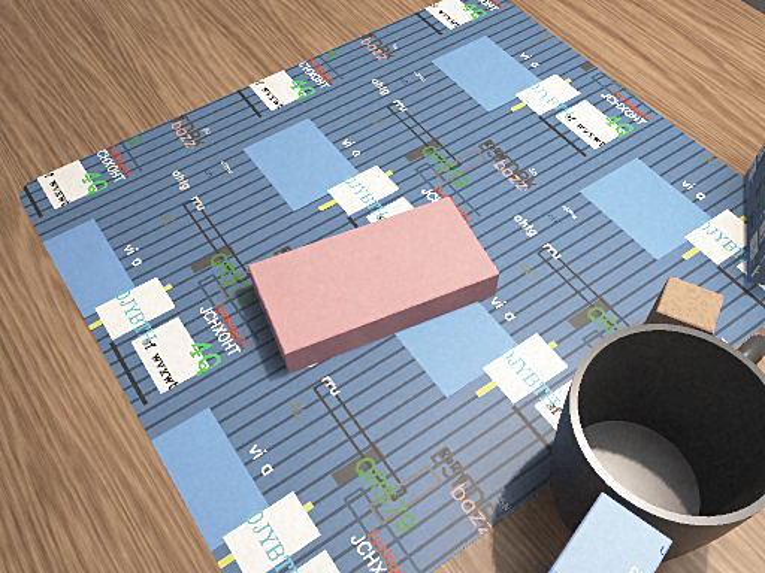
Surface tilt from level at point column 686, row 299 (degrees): 0
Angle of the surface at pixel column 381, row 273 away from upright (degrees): 90
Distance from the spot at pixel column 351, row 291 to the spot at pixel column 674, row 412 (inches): 7.6
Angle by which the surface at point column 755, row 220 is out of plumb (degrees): 0
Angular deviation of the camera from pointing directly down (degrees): 35
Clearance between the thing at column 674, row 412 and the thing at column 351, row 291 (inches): 3.7
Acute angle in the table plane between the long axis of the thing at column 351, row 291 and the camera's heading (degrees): 67
